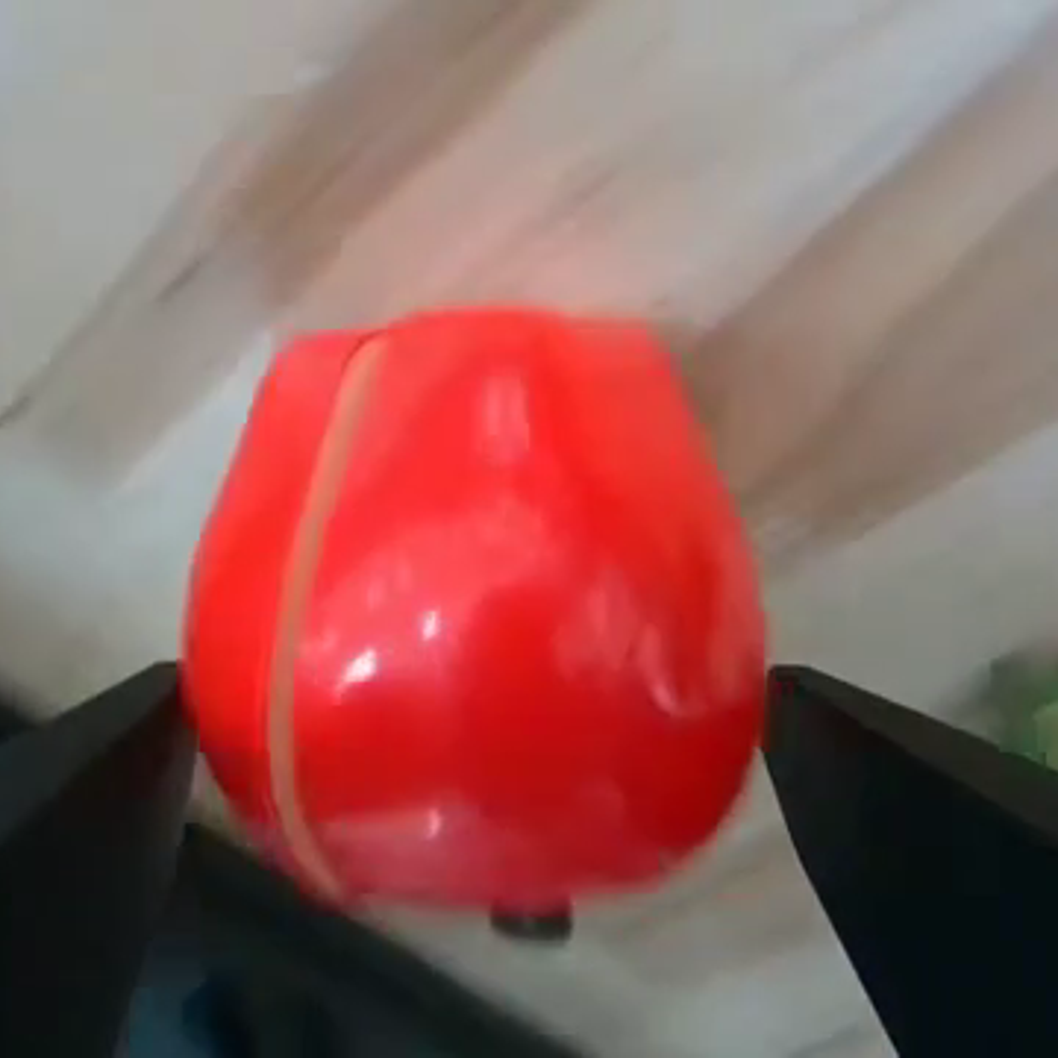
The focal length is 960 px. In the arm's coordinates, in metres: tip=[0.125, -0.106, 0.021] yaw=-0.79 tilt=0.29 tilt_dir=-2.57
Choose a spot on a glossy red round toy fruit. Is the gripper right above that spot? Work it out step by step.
Glossy red round toy fruit: pixel (471, 601)
Going straight down, the gripper lands at: (483, 704)
Offset right in the image ≈ -0.003 m
Offset up in the image ≈ 0.025 m
Image right, in the arm's axes = (cos(yaw), sin(yaw)) = (cos(-0.79), sin(-0.79)) = (0.704, -0.710)
Image up, in the arm's axes = (-sin(yaw), cos(yaw)) = (0.710, 0.704)
Move = offset right × image right + offset up × image up = -0.003 × (0.704, -0.710) + 0.025 × (0.710, 0.704) = (0.016, 0.020) m
New position = tip + move = (0.125, -0.106) + (0.016, 0.020) = (0.141, -0.086) m
Length of the move = √(0.016² + 0.020²) = 0.026 m
Lined up (within 0.02 m)? 0.026 ≥ 0.02, so no
